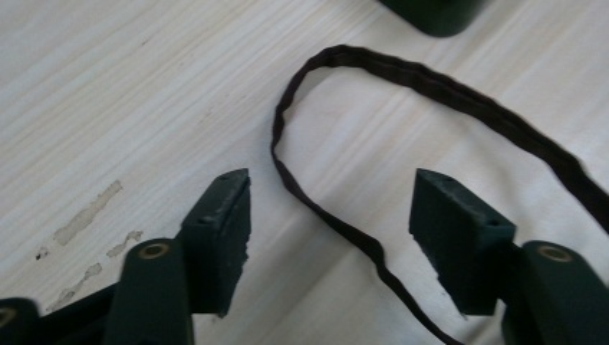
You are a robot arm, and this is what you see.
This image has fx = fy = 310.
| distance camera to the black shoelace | 150 mm |
